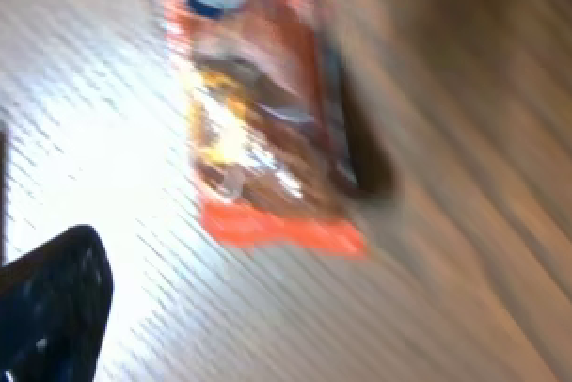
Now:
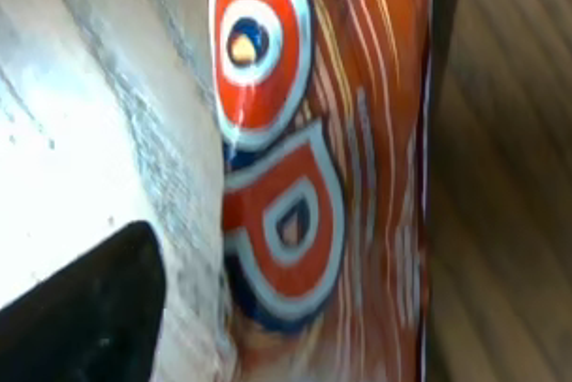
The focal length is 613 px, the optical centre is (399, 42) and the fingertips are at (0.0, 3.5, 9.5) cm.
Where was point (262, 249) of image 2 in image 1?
out of view
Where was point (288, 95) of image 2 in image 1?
out of view
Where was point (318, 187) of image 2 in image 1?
out of view
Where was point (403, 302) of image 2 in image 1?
[305, 10]
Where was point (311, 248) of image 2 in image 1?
out of view
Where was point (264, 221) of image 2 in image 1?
out of view
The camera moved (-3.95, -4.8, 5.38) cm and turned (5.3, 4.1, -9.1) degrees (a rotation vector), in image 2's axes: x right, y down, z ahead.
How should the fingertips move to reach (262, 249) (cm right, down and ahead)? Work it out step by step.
Same point in image 1: out of view, so can't triangulate
Depth by eye ≈ 9.6 cm
Right of the camera = (x − centre x) × depth ÷ focal length = (262 − 399) × 9.6 ÷ 613 = -2.1 cm
Down from the camera = (y − centre y) × depth ÷ focal length = (249 − 42) × 9.6 ÷ 613 = 3.2 cm
From the fingertips = (right, down, depth) − fingertips = (-2.1, 3.2, 9.6) − (0.0, 3.5, 9.5) = (-2.1, -0.3, 0.1) cm
Would closing now pinch that exact spot? maybe
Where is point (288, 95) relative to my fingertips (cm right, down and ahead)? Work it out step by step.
Same point in image 1: out of view, so can't triangulate
Depth by eye ≈ 9.6 cm
Right of the camera = (x − centre x) × depth ÷ focal length = (288 − 399) × 9.6 ÷ 613 = -1.7 cm
Down from the camera = (y − centre y) × depth ÷ focal length = (95 − 42) × 9.6 ÷ 613 = 0.8 cm
From the fingertips = (right, down, depth) − fingertips = (-1.7, 0.8, 9.6) − (0.0, 3.5, 9.5) = (-1.7, -2.7, 0.1) cm
Would closing now pinch that exact spot? no
